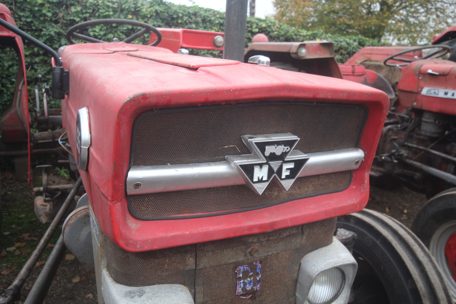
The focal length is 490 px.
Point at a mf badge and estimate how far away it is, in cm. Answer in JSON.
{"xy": [270, 160], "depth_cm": 102.1}
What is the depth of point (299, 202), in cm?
116.4
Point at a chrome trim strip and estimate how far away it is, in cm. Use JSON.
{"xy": [228, 172], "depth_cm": 101.3}
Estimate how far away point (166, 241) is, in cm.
98.9
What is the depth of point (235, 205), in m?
1.078
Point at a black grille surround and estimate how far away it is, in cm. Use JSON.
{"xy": [226, 140], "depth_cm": 102.9}
